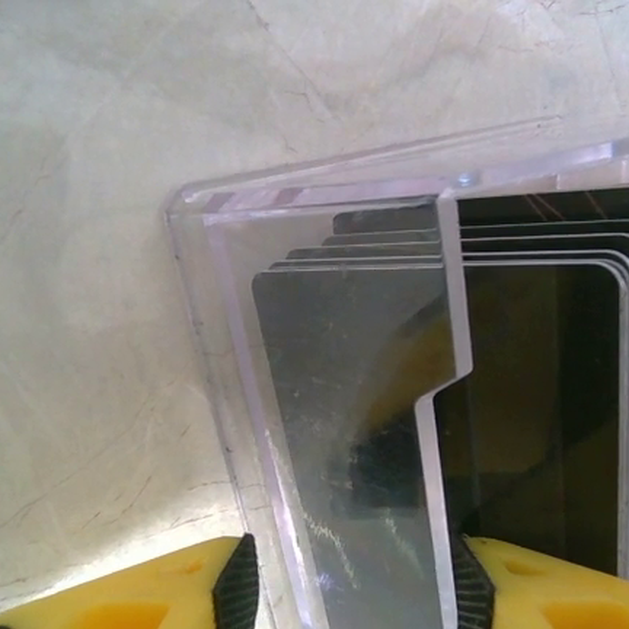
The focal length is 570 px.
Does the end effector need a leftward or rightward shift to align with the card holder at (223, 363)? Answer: Left.
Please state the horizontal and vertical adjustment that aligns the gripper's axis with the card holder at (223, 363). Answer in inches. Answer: 0.9 inches to the left, 1.0 inches up.
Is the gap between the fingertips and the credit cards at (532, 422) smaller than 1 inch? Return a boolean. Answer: false
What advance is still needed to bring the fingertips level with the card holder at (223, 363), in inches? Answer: Roughly 0.9 inches.
